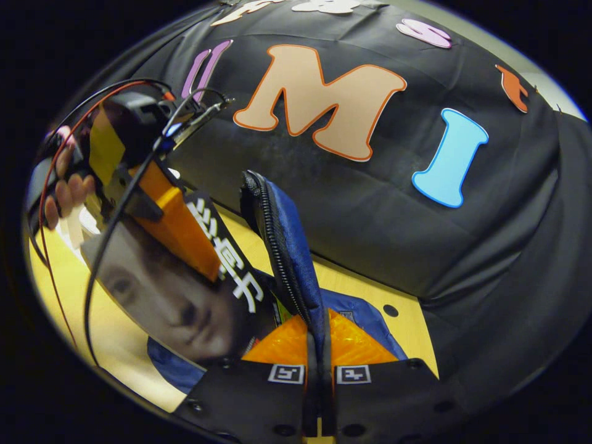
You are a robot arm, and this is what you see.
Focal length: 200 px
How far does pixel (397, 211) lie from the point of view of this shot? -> Approx. 445 mm.
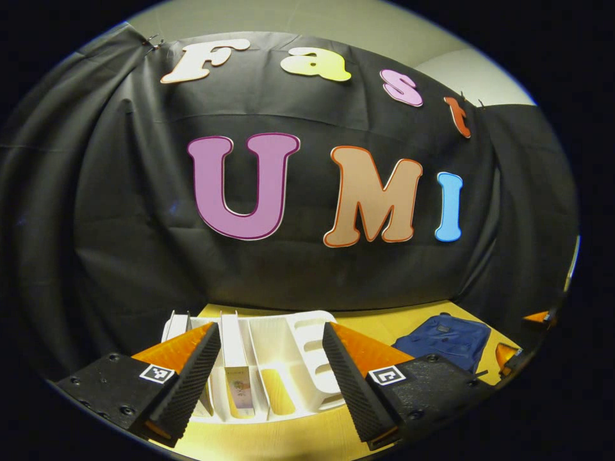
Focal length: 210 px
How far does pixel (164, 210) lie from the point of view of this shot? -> Approx. 467 mm.
